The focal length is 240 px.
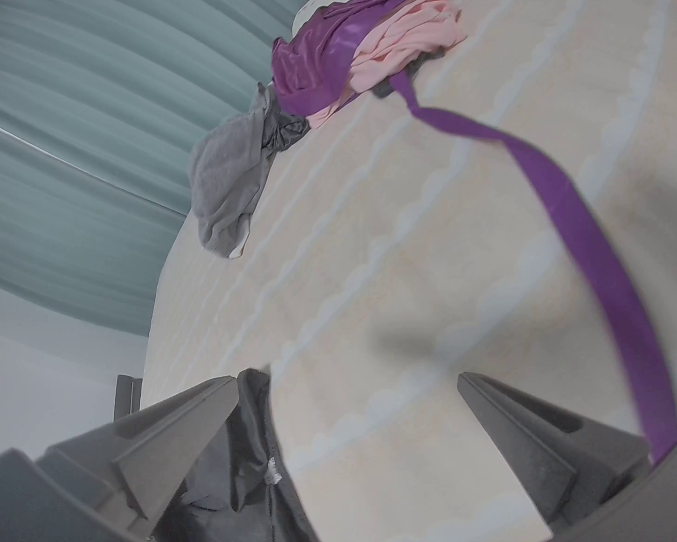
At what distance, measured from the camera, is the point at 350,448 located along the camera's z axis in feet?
0.416

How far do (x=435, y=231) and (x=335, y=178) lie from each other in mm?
125

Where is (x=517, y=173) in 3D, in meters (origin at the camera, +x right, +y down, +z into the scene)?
(0.095, -0.051, 0.104)

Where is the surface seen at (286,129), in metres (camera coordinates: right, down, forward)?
(-0.080, -0.215, 0.333)

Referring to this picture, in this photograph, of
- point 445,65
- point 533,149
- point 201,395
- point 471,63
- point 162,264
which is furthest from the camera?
point 162,264

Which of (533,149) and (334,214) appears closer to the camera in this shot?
(533,149)

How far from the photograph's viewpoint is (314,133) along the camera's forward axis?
0.300 m

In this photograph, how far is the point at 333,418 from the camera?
14.3 centimetres

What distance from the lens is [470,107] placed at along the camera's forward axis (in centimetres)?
13.5

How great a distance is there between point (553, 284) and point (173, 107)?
1.614m

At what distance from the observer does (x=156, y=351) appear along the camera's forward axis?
700mm

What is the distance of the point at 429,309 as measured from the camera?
0.122 metres

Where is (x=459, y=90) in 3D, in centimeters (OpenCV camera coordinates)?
(9.3, -13.7, 14.4)

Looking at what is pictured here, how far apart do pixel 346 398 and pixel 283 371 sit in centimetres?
7.1

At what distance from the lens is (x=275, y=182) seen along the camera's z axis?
335 millimetres

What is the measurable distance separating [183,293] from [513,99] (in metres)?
0.721

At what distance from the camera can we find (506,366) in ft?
0.288

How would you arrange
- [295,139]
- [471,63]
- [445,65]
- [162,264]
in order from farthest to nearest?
[162,264]
[295,139]
[445,65]
[471,63]

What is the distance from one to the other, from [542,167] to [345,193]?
5.85 inches

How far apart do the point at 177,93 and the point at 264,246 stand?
1.366 m

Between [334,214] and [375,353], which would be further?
[334,214]

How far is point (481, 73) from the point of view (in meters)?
0.133
